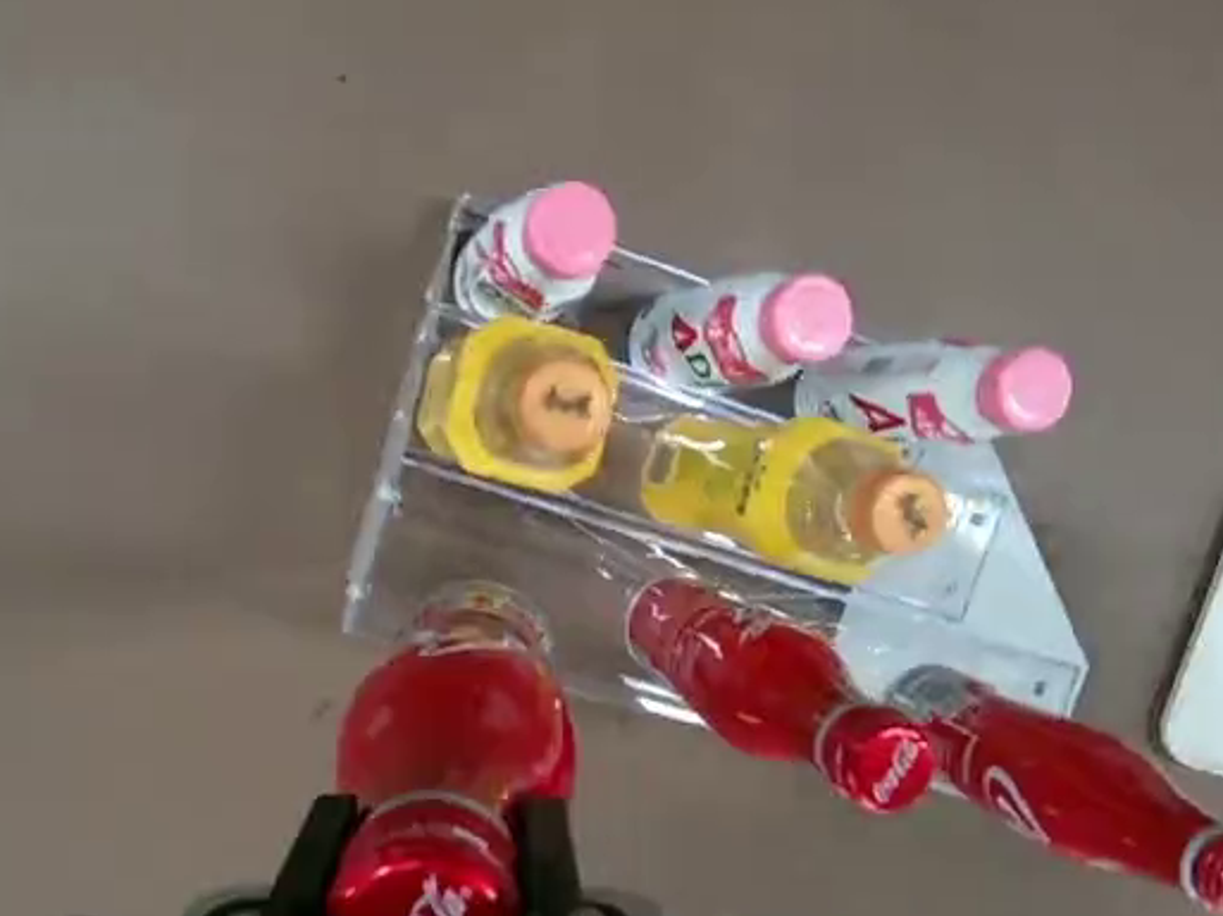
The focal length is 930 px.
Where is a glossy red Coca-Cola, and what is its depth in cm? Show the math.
Position in the image: (761, 676)
Edge pixels: (750, 752), (813, 632)
Apparent size = √((813 − 750)² + (752 − 632)²) = 136 px
True size ≈ 4.7 cm
Distance from the camera = focal length × true size ÷ apparent size = 930 × 4.7 ÷ 136 = 32.1 cm
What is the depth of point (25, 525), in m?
0.570
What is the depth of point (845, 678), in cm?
30.1
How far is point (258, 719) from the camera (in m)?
0.606
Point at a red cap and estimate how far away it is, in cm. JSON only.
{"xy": [423, 912], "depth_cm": 12.2}
